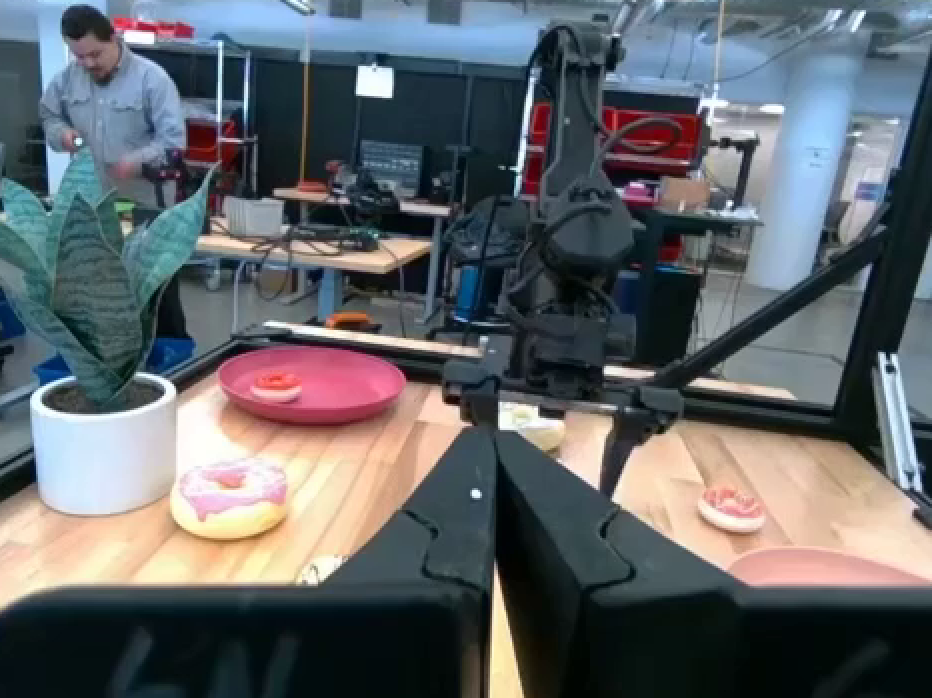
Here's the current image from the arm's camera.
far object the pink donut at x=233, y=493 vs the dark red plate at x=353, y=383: the dark red plate
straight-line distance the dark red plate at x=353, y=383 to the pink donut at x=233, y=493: 30 centimeters
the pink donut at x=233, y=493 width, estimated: 8 centimeters
